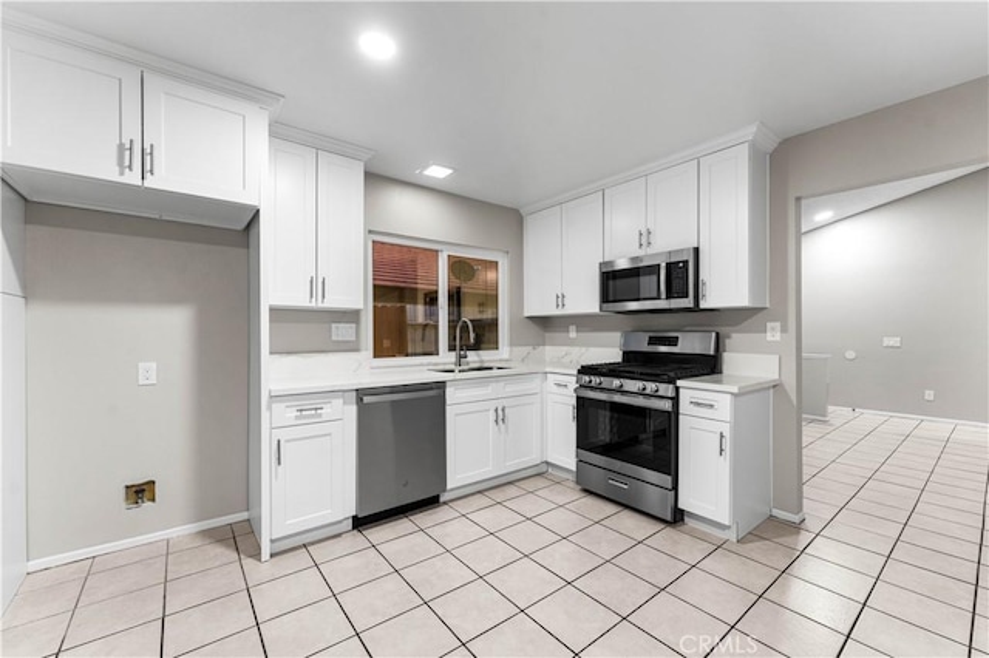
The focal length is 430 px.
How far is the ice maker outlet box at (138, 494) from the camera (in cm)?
247.5
